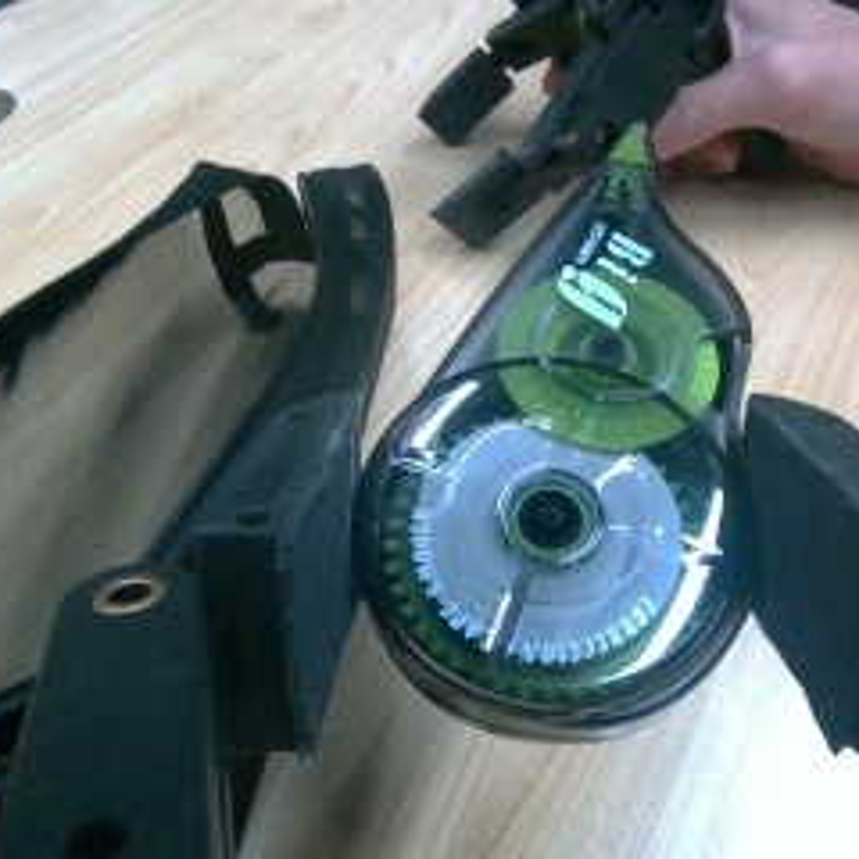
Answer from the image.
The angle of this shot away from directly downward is 39°.
